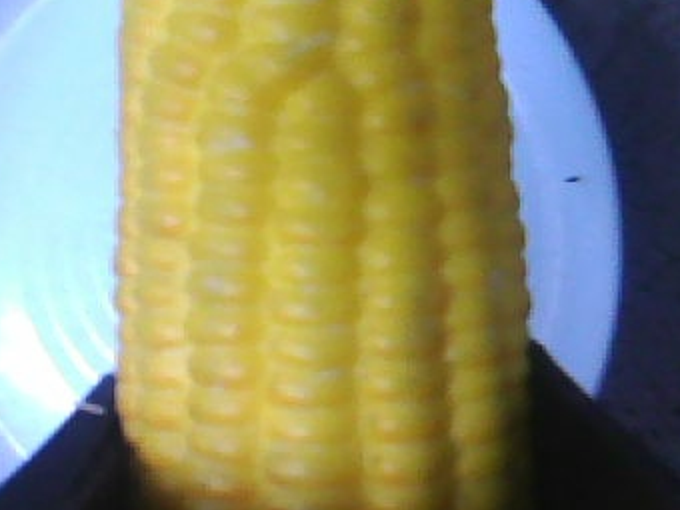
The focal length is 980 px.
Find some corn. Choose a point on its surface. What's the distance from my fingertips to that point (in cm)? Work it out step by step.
Where the fingertips would meet: at (338, 443), depth ≈ 11.7 cm
Corn: at (323, 301), depth ≈ 8.5 cm
Ahead = object depth - fingertip depth = 8.5 - 11.7 = -3.2 cm
Right of the fingertips ≈ -0.2 cm
Down from the fingertips ≈ -2.1 cm
Distance = sqrt(ahead^2 + right^2 + down^2) = sqrt((-3.2)^2 + (-0.2)^2 + (-2.1)^2) = 3.8 cm
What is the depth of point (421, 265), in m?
0.09
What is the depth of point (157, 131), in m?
0.09
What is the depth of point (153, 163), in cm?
9.2
